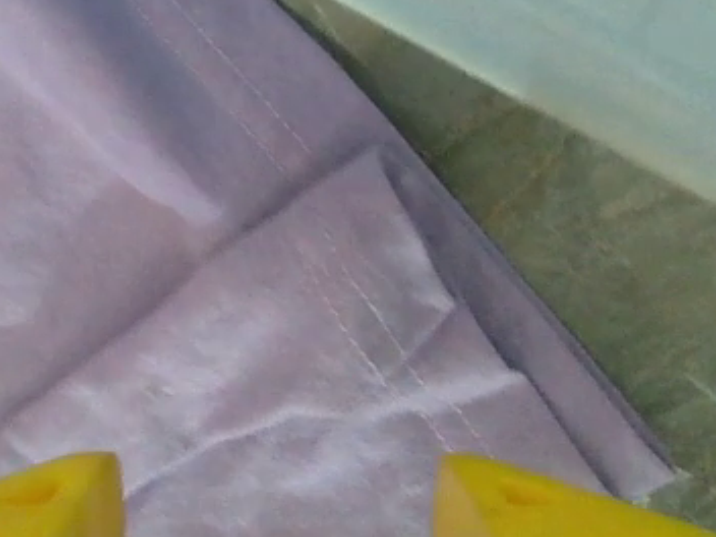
* **the surface at x=92, y=145 camera depth (cm):** 17
* **the surface at x=712, y=495 distance from viewpoint (cm):** 17
* **camera depth of the surface at x=57, y=338 (cm):** 18
* **the surface at x=194, y=78 distance from viewpoint (cm):** 16
* **depth at the surface at x=631, y=110 (cm):** 15
* **distance from camera to the surface at x=318, y=200 (cm):** 16
* **camera range to the surface at x=283, y=397 (cm):** 18
